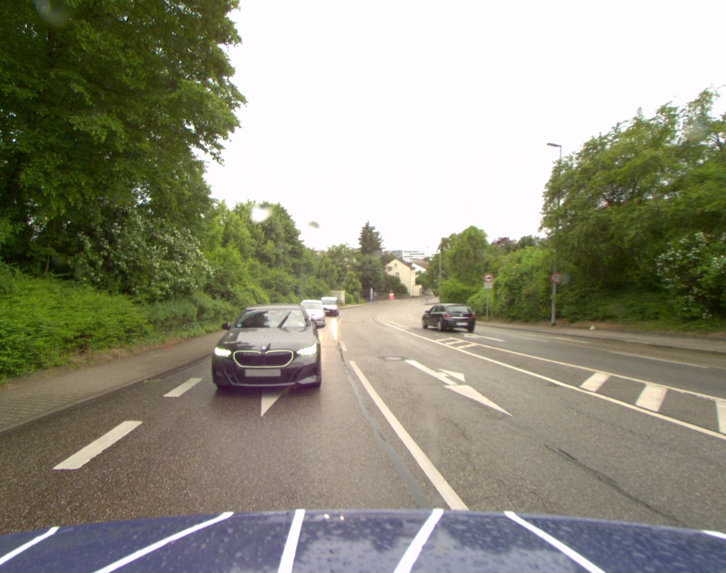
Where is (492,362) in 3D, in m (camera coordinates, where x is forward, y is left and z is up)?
(11.13, -3.21, -2.00)

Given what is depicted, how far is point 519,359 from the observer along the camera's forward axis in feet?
39.2

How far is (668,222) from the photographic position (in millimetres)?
17763

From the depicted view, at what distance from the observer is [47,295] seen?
8.83m

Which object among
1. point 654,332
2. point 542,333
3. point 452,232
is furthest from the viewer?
point 452,232

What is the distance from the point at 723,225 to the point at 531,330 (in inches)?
359

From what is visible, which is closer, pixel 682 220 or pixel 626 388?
pixel 626 388

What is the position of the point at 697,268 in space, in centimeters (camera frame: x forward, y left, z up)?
(1752, -1220, 59)

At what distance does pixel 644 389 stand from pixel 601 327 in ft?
49.5

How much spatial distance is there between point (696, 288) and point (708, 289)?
120 cm

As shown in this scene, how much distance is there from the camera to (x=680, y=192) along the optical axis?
18507mm

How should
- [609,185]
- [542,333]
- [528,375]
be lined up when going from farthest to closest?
[542,333] > [609,185] > [528,375]

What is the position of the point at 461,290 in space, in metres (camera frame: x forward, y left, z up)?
(47.57, -10.36, -0.56)

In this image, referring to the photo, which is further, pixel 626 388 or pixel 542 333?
pixel 542 333

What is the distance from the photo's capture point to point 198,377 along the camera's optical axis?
846 cm

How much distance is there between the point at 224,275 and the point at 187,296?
26.9 feet

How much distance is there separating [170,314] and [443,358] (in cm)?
849

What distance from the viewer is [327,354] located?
1232 cm

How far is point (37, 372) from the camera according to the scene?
6.95 m

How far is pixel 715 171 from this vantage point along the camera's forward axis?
696 inches

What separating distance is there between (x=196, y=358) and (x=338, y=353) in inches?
174

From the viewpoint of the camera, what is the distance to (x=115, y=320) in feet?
31.6

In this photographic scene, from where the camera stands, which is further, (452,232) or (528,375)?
(452,232)
